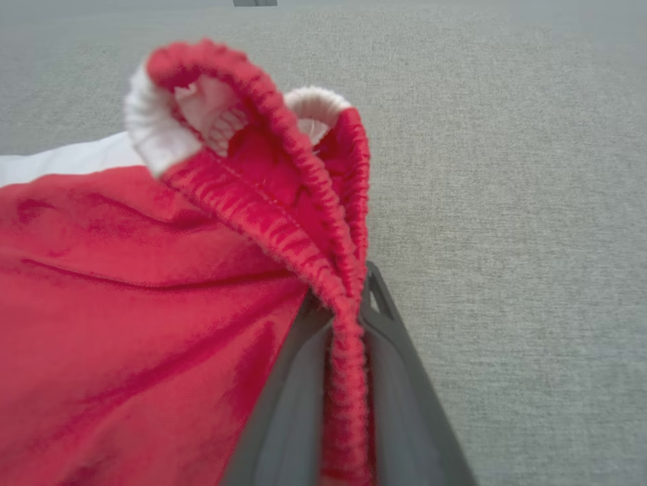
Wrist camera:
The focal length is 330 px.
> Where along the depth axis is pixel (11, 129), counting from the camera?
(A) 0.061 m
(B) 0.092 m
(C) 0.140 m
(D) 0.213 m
(D) 0.213 m
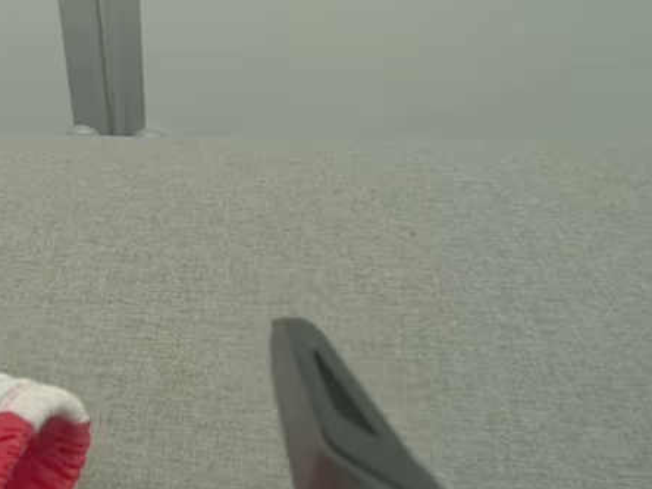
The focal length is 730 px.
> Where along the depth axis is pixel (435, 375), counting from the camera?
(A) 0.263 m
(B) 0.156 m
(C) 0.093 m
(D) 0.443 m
(A) 0.263 m
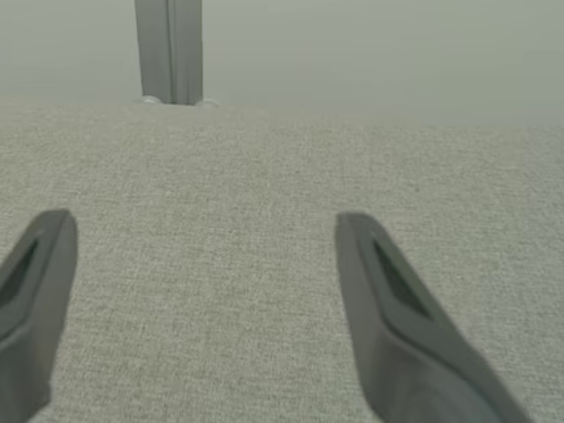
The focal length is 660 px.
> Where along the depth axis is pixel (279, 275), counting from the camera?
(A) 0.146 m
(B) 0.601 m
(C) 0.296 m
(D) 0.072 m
(C) 0.296 m
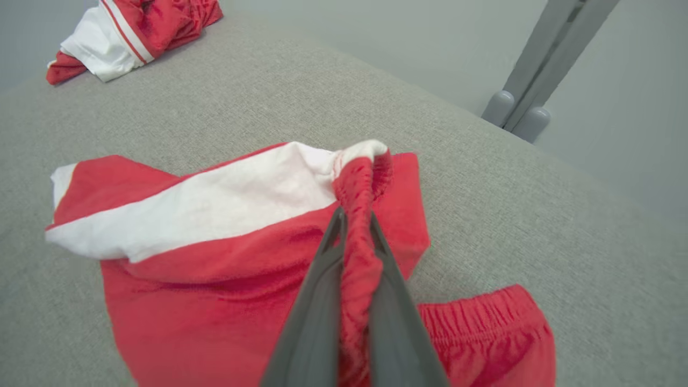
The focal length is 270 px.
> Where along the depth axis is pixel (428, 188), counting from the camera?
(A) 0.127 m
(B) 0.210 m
(B) 0.210 m
